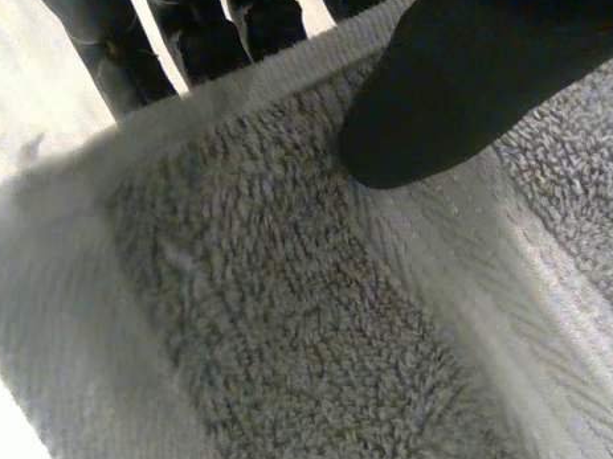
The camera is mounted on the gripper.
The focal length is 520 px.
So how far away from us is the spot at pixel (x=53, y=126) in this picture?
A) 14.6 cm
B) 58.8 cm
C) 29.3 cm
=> B) 58.8 cm
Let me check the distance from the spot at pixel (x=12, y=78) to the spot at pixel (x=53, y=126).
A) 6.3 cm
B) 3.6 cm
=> A) 6.3 cm
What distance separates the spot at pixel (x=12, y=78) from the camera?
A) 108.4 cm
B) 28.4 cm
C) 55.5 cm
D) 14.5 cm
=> C) 55.5 cm
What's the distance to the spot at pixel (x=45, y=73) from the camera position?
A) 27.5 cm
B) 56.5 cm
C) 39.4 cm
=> B) 56.5 cm
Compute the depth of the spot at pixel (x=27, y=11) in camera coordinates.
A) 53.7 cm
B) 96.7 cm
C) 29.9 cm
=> A) 53.7 cm
